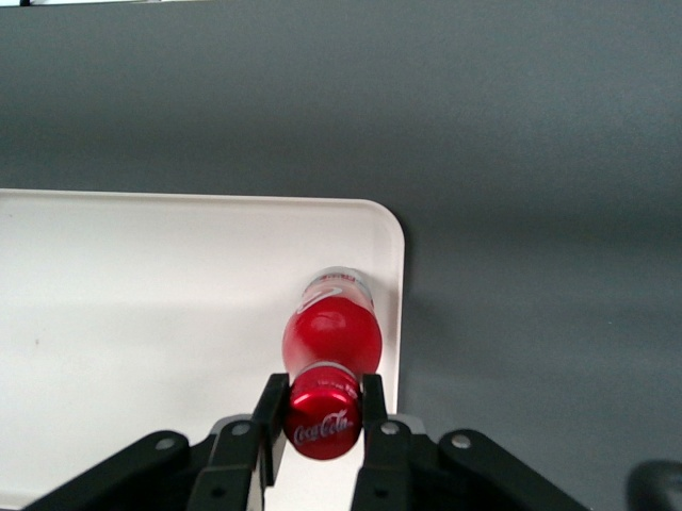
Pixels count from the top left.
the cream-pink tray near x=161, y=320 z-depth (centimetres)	33.8
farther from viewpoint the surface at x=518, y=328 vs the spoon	No spoon in this image.
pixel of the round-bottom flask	No round-bottom flask in view.
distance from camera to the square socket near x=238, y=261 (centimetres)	Not visible.
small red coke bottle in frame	Yes.
